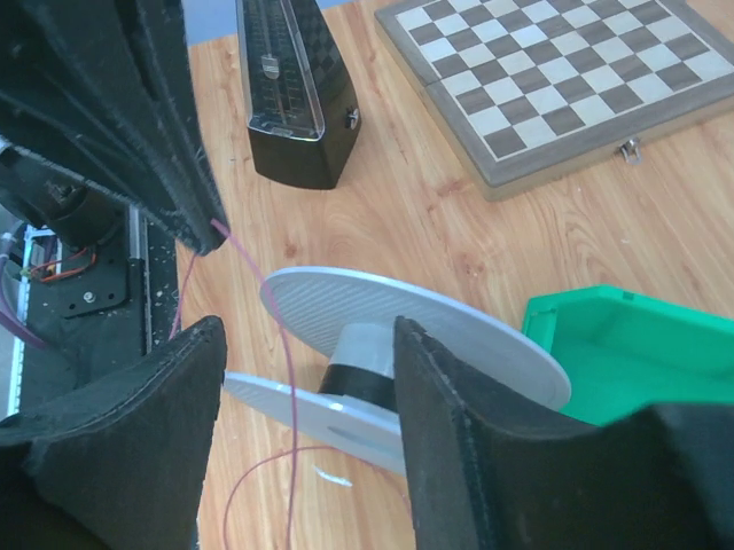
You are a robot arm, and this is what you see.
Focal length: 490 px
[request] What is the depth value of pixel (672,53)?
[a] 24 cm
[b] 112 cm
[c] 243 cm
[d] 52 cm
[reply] d
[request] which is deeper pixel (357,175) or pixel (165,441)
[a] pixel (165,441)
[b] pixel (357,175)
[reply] b
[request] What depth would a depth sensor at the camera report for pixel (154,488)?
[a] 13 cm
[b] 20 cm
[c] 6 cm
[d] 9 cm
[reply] d
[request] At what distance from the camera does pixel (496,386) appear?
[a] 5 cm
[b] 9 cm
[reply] b
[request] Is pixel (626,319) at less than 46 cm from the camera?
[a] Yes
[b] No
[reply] a
